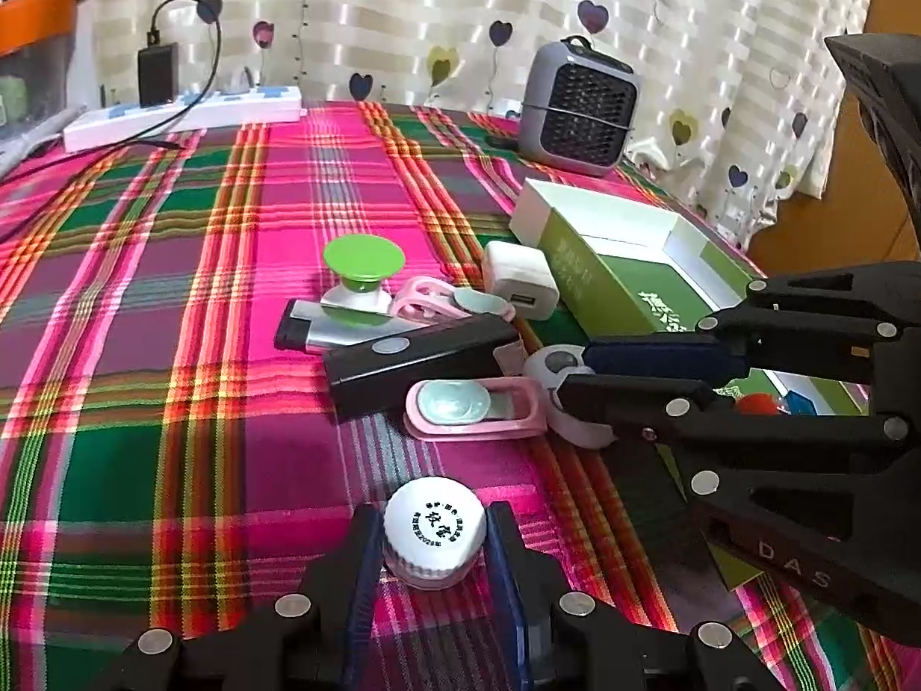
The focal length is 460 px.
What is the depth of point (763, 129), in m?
0.645
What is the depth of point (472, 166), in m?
0.359
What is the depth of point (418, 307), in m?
0.185
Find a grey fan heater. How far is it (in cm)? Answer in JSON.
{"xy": [580, 94], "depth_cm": 34.7}
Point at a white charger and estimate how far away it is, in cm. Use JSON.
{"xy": [518, 276], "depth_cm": 20.6}
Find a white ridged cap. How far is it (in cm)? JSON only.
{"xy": [435, 525], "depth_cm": 11.3}
